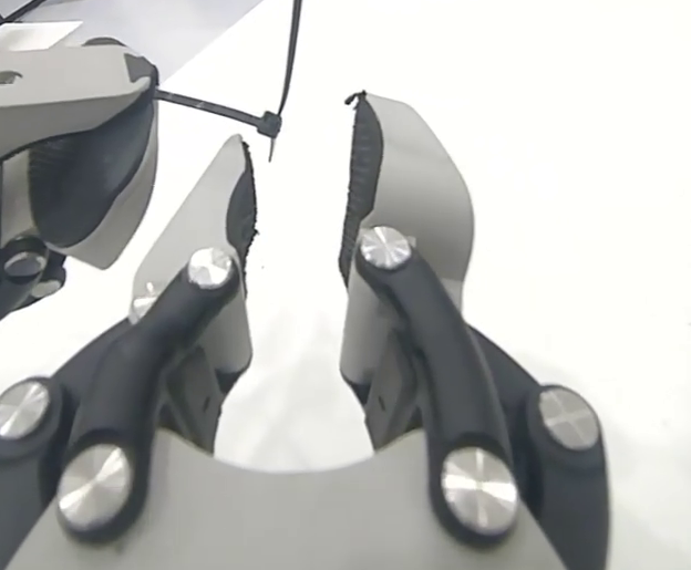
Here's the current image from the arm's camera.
1. farther from camera: the spot at 471,443 or the spot at 94,10? Reply in plain English.
It's the spot at 94,10.
2. what is distance of the spot at 470,174 to the camera
Reply in plain English.
It's 292 millimeters away.
3. Please give distance of the spot at 470,174 from the spot at 28,206. Reply in plain English.
That's roughly 234 millimeters.
4. From where this photo was taken, how far away is the spot at 657,548? Reply in plain English.
Somewhere near 185 millimeters.
5. please estimate depth for the spot at 290,453
Reply in plain English.
Its depth is about 241 millimeters.
6. Find the real distance, not the image one, between the spot at 471,443 and the spot at 94,10. Reply in plain English.
Estimated: 4355 millimeters.
7. Report the depth difference of the spot at 187,40 with respect to the spot at 28,206. Reply in plain English.
Just about 2129 millimeters.
8. Roughly how far is the spot at 187,40 from the spot at 290,453 in the actual scene? Reply in plain English.
About 2522 millimeters apart.
